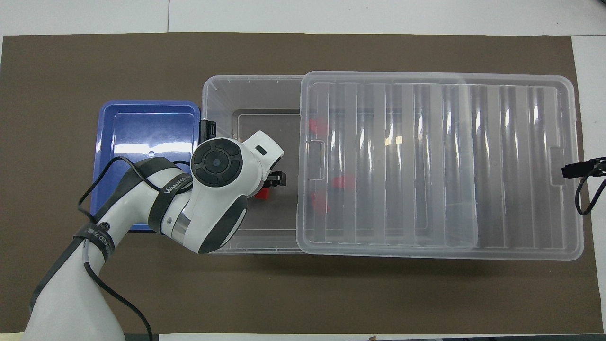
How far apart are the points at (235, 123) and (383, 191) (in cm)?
43.9
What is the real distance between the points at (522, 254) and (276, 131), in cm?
62.0
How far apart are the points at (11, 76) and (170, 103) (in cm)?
45.8
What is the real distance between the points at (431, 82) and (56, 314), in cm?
72.9
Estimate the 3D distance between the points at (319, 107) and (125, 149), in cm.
53.4
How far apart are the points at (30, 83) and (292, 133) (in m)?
0.73
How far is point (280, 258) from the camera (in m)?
0.84
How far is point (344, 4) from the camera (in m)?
0.91
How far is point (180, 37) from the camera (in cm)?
89.4
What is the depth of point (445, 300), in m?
0.82
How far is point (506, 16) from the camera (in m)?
0.91
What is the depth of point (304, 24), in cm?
90.8
